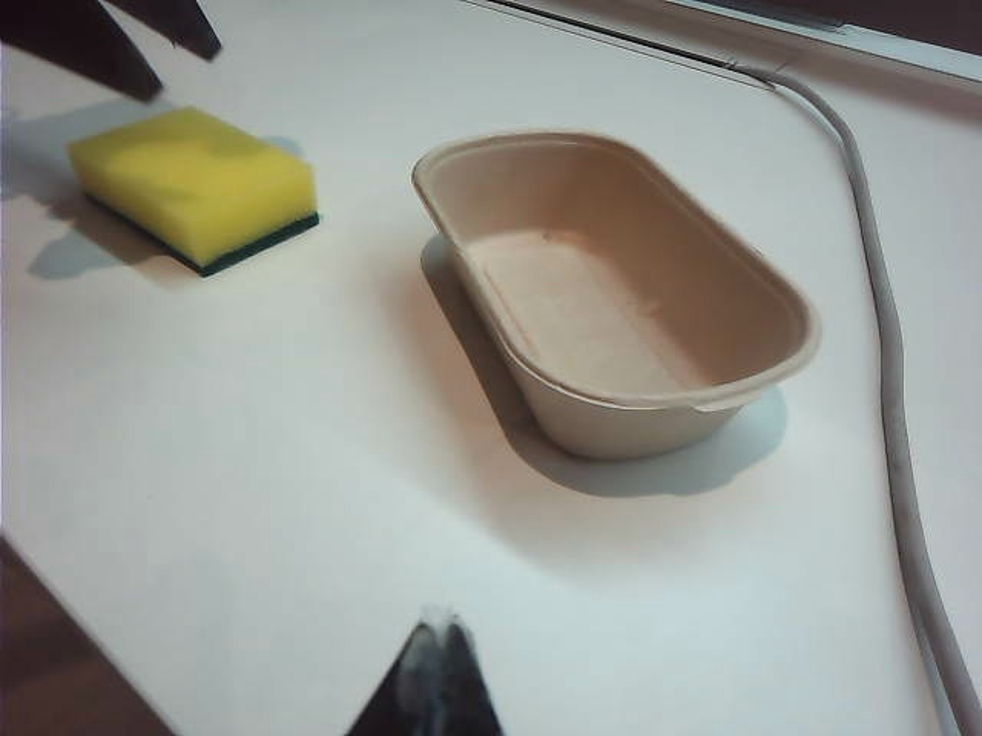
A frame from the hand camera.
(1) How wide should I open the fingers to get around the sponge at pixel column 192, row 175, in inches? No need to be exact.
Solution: About 4 inches, judging by the image.
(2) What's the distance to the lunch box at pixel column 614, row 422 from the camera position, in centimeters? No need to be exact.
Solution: Maybe 22 centimeters.
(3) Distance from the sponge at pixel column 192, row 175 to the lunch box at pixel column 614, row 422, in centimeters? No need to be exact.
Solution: Around 23 centimeters.
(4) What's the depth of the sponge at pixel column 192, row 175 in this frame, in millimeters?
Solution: Its depth is about 326 millimeters.
